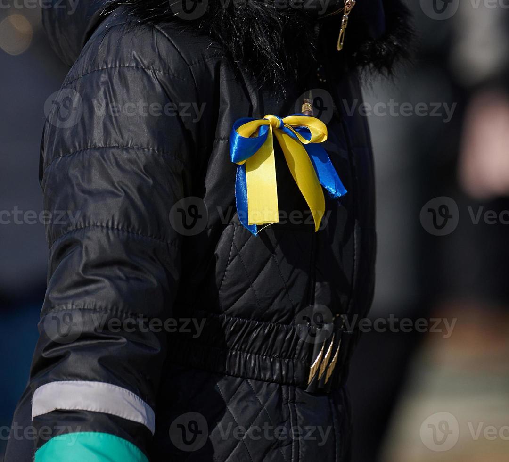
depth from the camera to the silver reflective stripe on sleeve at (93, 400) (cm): 87.9
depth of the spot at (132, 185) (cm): 92.8
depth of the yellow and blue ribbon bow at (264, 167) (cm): 99.6
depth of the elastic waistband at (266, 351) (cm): 102.9
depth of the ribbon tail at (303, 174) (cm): 101.0
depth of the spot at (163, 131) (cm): 94.7
